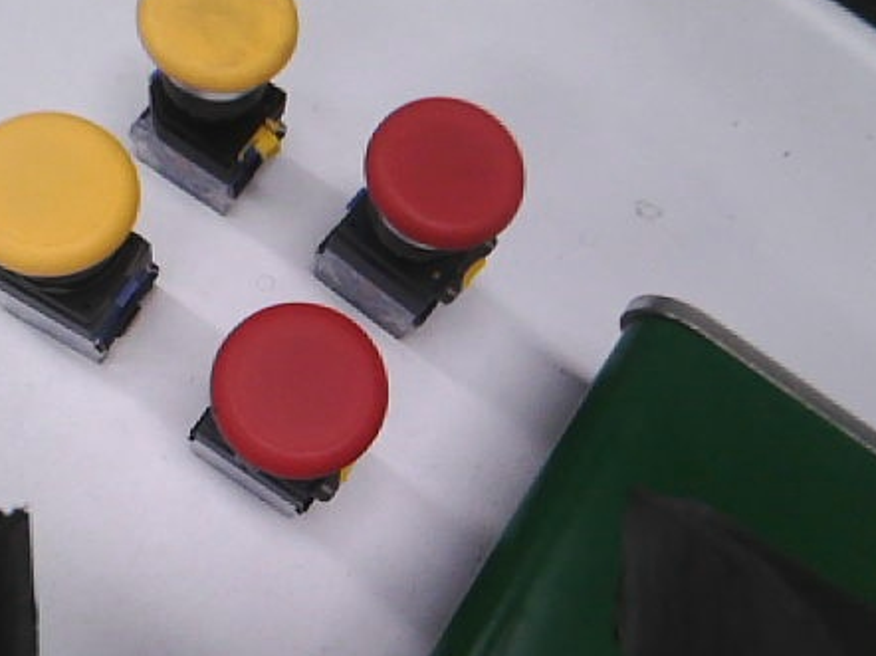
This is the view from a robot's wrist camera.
- How wide does the red-capped button at pixel (296,375) measure?
1. 2.3 centimetres 2. 3.8 centimetres
- 2
- Estimate how far from the lens the yellow cap at pixel (217,14) is.
1. 23.0 centimetres 2. 8.7 centimetres 3. 5.4 centimetres 4. 14.2 centimetres
- 1
